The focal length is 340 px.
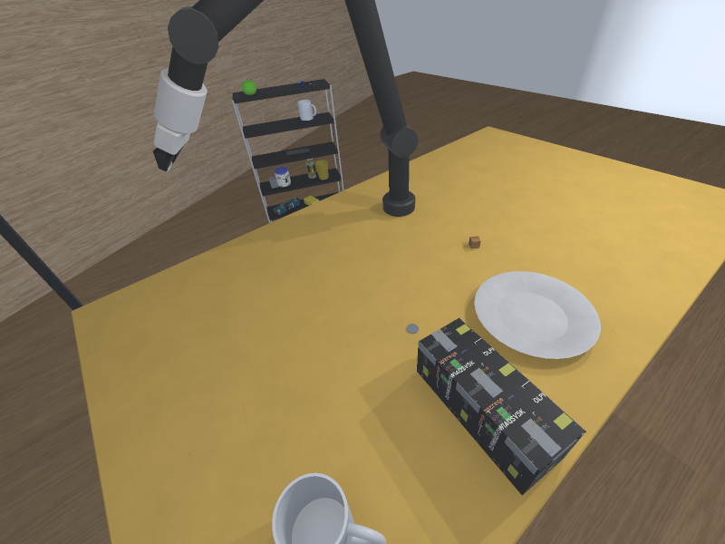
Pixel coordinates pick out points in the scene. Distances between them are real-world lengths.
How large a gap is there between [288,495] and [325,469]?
0.084m

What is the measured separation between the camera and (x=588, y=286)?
2.054 feet

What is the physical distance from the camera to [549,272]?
25.98 inches

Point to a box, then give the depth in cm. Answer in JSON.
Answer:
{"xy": [497, 404], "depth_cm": 39.6}

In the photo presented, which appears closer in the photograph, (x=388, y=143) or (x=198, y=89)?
(x=198, y=89)

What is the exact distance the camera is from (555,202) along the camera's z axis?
33.04 inches

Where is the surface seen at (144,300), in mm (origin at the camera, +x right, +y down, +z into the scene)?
(-439, 57, 686)

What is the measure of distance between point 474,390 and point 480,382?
0.048 ft

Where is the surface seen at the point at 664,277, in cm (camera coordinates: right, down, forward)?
(55.6, 1.1, 62.7)

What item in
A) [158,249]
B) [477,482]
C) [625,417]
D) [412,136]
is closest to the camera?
[477,482]

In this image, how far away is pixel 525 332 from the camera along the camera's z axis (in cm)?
55.6

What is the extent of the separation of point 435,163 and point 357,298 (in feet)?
1.982

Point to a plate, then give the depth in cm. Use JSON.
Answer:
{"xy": [537, 315], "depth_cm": 58.0}

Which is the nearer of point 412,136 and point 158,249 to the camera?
point 412,136

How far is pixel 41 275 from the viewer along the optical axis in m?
1.763

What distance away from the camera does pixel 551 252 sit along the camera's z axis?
2.306ft

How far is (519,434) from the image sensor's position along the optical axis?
0.370m

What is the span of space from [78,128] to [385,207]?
2249 millimetres

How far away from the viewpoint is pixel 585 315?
1.835 ft
